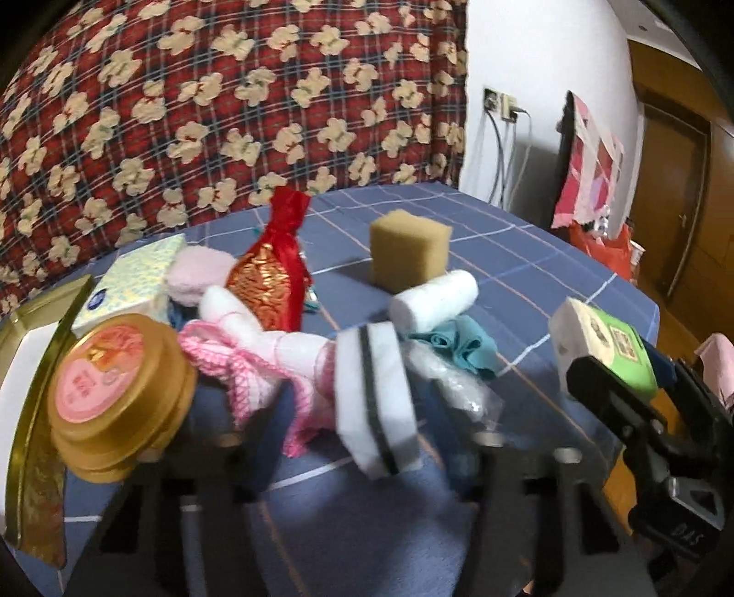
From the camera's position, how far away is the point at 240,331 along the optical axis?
135 mm

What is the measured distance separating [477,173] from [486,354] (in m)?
0.74

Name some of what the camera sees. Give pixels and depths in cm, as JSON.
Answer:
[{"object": "tan sponge", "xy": [408, 250], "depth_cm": 21.2}]

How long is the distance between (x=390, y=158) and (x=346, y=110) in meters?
0.15

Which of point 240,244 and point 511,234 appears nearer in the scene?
point 240,244

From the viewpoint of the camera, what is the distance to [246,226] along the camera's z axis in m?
0.39

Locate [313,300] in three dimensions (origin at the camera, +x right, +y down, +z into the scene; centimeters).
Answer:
(-3.7, -1.1, 22.6)

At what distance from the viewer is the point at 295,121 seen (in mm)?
412

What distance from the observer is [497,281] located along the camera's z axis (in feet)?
0.87

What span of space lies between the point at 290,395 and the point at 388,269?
0.16 m

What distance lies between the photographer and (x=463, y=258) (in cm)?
30.5

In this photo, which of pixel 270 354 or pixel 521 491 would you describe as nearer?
pixel 521 491

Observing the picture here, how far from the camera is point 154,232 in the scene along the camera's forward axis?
1.284ft

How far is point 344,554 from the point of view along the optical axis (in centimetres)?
9.0

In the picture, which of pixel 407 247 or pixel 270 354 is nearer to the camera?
pixel 270 354

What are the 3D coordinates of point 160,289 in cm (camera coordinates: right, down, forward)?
(-15.0, -1.9, 17.3)

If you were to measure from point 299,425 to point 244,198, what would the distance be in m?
0.47

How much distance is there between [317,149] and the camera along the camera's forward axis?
1.530ft
